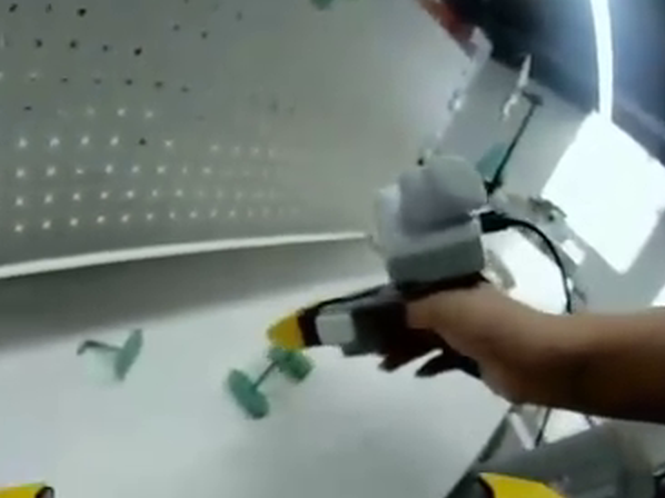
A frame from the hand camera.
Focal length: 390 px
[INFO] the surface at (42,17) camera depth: 16.9 cm
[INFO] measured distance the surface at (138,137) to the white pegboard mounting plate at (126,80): 5.4 cm
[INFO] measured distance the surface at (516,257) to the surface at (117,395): 136.0 cm
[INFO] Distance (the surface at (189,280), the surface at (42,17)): 28.5 cm
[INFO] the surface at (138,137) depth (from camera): 28.7 cm
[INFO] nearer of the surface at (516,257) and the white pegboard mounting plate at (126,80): The white pegboard mounting plate at (126,80)
